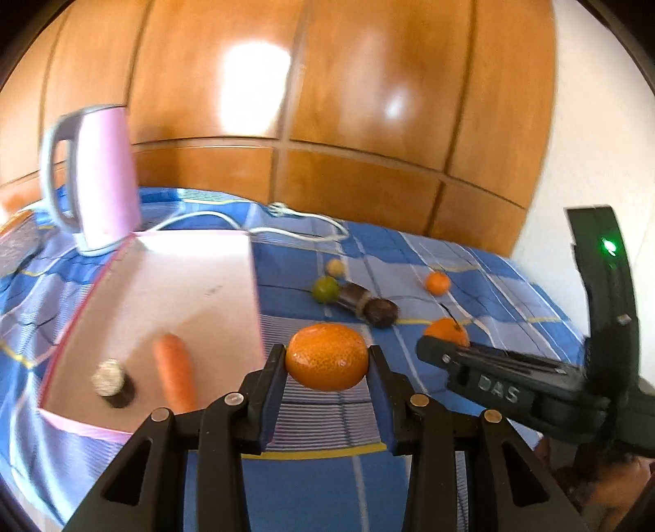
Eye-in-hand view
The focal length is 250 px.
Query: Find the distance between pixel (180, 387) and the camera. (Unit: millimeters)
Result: It's 139 mm away.
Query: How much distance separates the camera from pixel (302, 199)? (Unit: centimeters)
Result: Pixel (302, 199) sits about 52.8 cm away.
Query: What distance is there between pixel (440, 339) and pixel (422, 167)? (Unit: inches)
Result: approx 19.4 in
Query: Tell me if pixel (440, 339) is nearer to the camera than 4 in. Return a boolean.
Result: False
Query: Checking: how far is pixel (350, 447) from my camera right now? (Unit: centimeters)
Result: Approximately 15.4 cm.
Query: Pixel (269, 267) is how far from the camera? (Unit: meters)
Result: Its depth is about 0.341 m.
